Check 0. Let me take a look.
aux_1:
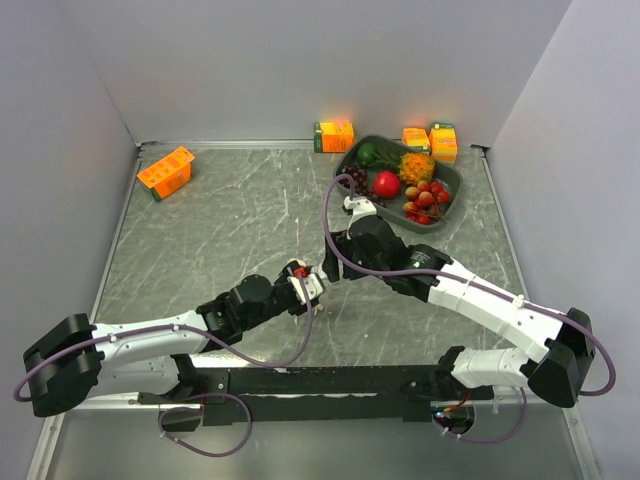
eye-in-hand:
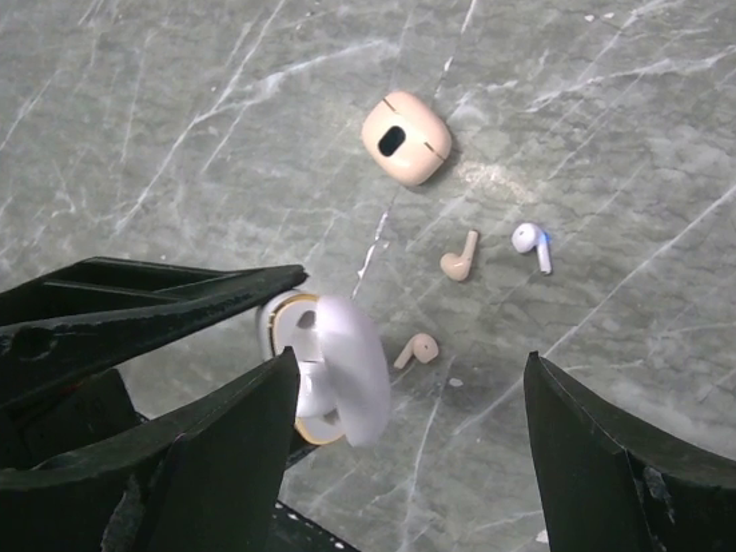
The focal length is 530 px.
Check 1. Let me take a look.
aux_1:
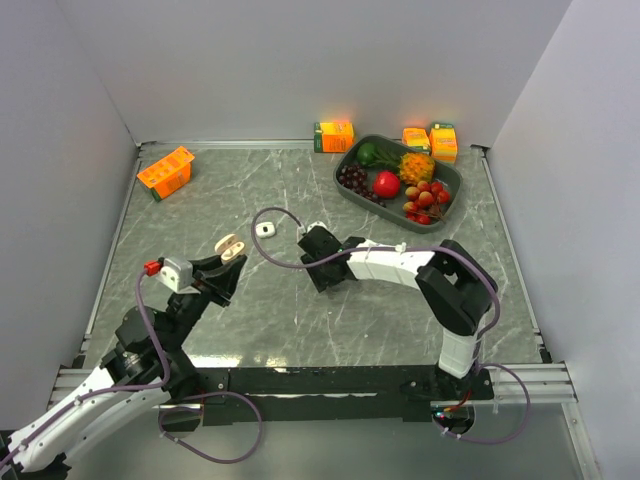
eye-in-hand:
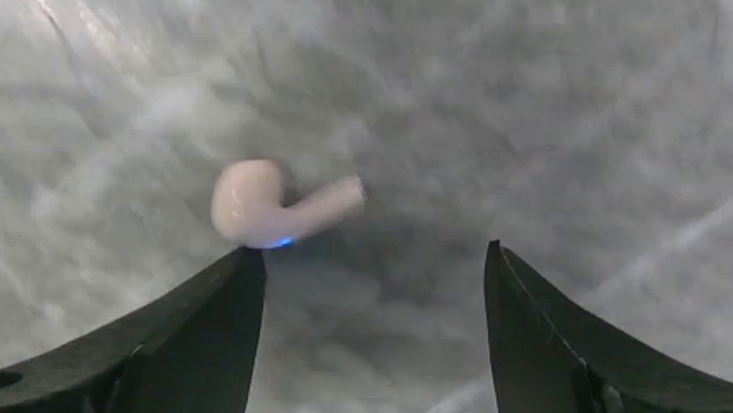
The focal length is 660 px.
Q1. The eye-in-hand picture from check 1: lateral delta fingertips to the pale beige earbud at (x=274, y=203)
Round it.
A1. Left by 2 cm

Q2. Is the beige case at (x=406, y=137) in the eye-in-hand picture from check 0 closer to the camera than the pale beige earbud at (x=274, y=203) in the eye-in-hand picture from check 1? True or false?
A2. False

